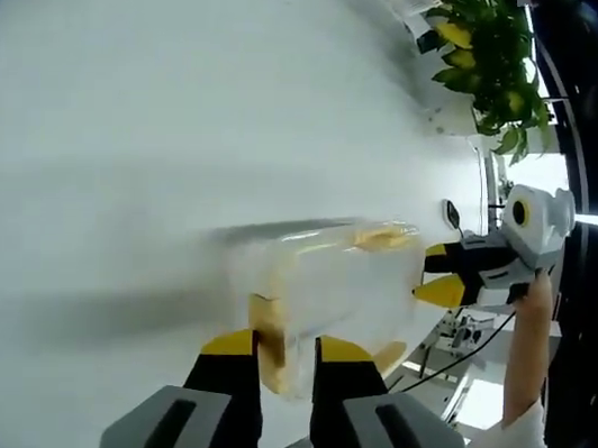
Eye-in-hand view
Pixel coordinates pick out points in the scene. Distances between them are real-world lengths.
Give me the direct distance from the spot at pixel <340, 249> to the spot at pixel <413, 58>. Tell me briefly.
approx 518 millimeters

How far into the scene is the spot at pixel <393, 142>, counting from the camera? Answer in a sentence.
It's roughly 315 millimeters from the lens.

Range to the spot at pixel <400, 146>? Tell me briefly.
330 millimeters or so.

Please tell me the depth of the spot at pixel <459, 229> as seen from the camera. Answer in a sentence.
It's 564 millimeters away.

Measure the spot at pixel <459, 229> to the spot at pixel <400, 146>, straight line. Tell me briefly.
Best guess: 401 millimeters.

